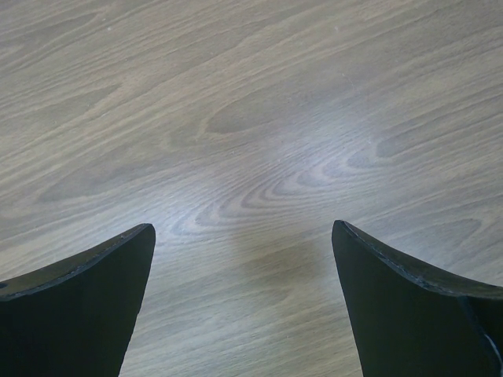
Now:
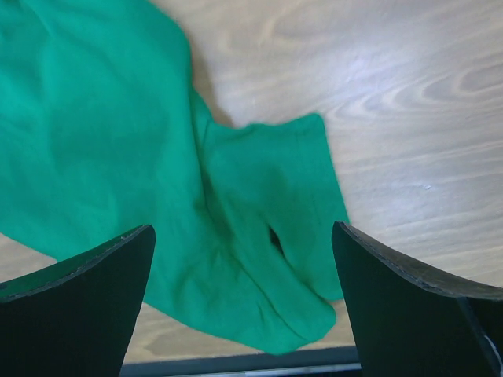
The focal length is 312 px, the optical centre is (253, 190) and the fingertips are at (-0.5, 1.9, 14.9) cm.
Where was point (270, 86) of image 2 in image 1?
[210, 175]
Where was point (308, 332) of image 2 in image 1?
out of view
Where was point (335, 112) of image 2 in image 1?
[272, 190]
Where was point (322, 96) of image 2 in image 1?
[259, 177]
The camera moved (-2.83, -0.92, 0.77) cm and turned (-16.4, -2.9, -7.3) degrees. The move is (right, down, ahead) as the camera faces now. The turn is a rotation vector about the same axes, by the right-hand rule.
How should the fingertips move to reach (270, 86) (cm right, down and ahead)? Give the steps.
In image 1: (210, 175)
Lens distortion: small
Without the rotation = (210, 175) rotated by (16.4, 2.9, 7.3) degrees = (232, 77)
Shift in x = 232 − 270 = -38 px
Pixels from centre = 232 − 253 = -21 px
Depth = (focal length × move right − pixels from centre × move ahead) / shift = (312 × (-2.83) − (-21) × 0.77) / (-38) = (-882.96 − (-16.17)) / (-38) = -866.79 / (-38) = 22.8 cm
Right of the camera = (x − centre x) × depth / focal length = (270 − 253) × 22.8 / 312 = 1.2 cm
Down from the camera = (y − centre y) × depth / focal length = (86 − 190) × 22.8 / 312 = -7.6 cm
From the fingertips = (right, down, depth) − fingertips = (1.2, -7.6, 22.8) − (-0.5, 1.9, 14.9) = (1.7, -9.5, 7.9) cm
Would the fingertips close on that exact spot? no
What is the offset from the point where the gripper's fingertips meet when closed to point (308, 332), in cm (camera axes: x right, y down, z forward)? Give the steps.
In image 1: out of view, so can't triangulate
Depth ≈ 24.3 cm
Right of the camera ≈ 4.4 cm
Down from the camera ≈ 11.2 cm
From the fingertips = (right, down, depth) − fingertips = (4.4, 11.2, 24.3) − (-0.5, 1.9, 14.9) = (4.9, 9.3, 9.4) cm
Would the fingertips close on that exact spot? no
